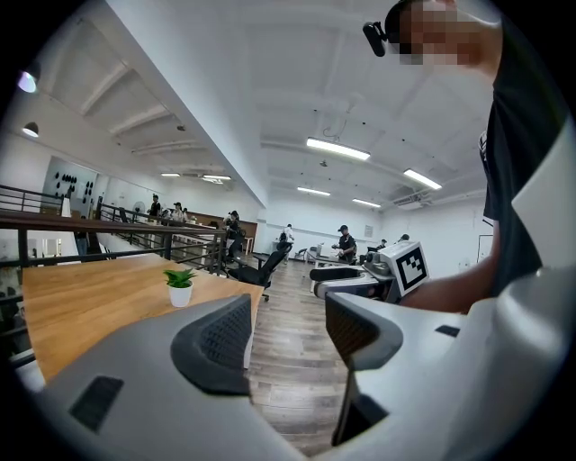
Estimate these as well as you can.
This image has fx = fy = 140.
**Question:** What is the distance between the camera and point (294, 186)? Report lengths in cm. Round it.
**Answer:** About 563 cm.

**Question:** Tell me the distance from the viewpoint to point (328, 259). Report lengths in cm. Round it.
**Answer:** About 285 cm.

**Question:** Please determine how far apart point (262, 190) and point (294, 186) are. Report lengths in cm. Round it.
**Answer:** About 164 cm.

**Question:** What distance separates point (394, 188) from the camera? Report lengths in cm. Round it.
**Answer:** About 422 cm.

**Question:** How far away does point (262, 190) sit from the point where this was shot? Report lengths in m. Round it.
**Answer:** About 4.57 m.

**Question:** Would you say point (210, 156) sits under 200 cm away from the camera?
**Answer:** No.

